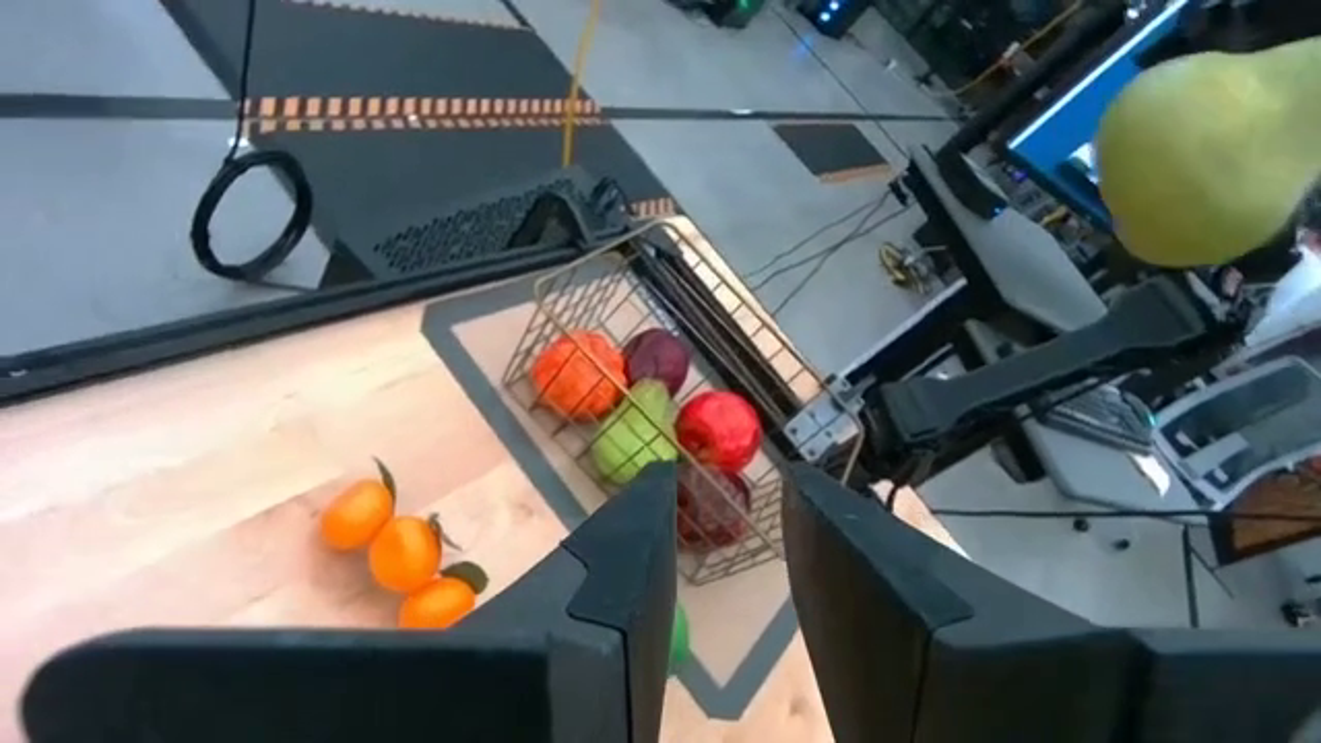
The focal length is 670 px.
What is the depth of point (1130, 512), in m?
1.116
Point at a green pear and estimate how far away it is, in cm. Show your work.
Pixel: (1202, 131)
Edges: (1201, 54), (1230, 261)
Apparent size = sqrt((1230 - 1201)^2 + (261 - 54)^2) = 209 px
Physical size ≈ 7.5 cm
Depth = focal length * physical size / apparent size = 670 * 7.5 / 209 = 24.0 cm
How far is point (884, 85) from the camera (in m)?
5.491
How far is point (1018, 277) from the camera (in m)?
1.255
